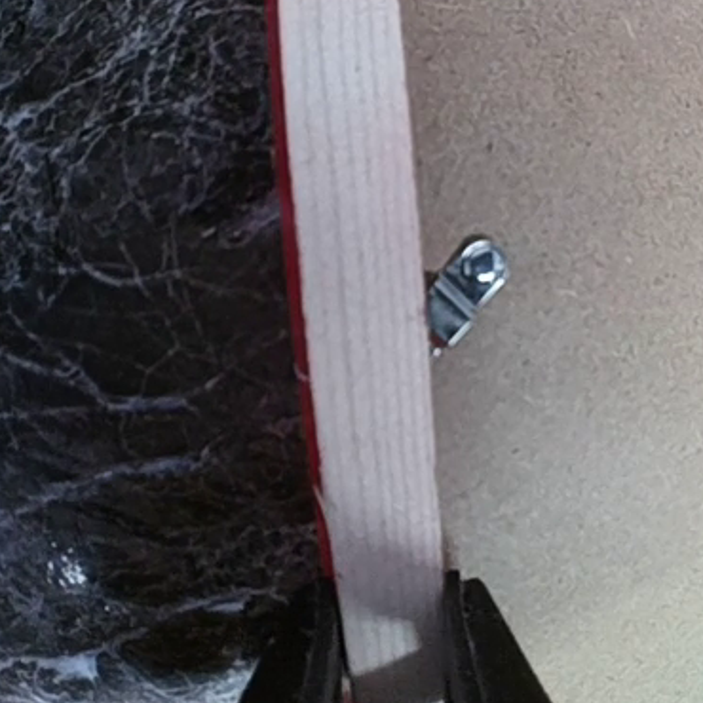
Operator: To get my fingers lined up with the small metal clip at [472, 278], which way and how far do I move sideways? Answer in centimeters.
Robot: 1.1 centimetres right
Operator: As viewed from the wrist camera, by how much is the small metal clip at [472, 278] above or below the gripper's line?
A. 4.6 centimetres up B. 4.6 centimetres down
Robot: A. 4.6 centimetres up
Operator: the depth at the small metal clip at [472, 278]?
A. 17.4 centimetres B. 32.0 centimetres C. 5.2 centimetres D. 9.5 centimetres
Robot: D. 9.5 centimetres
